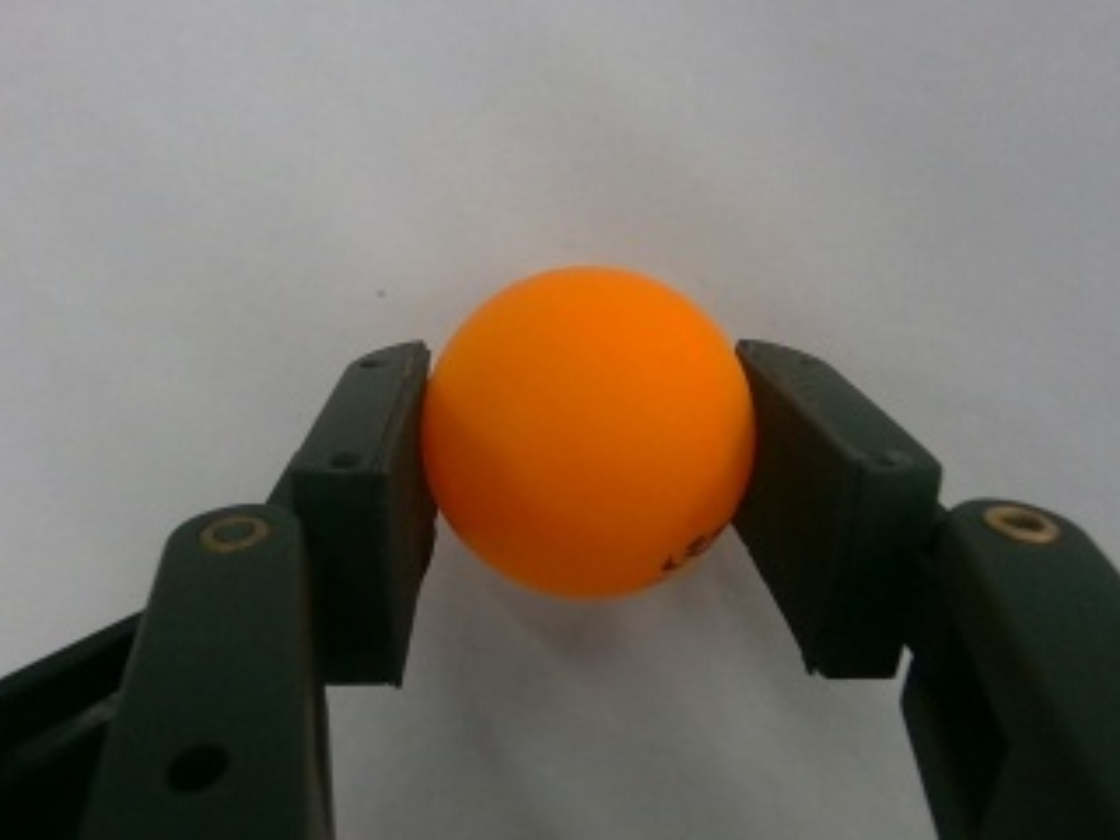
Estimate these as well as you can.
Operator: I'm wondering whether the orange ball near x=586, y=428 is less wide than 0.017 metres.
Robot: No
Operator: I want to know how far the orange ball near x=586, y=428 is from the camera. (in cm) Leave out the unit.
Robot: 8.6
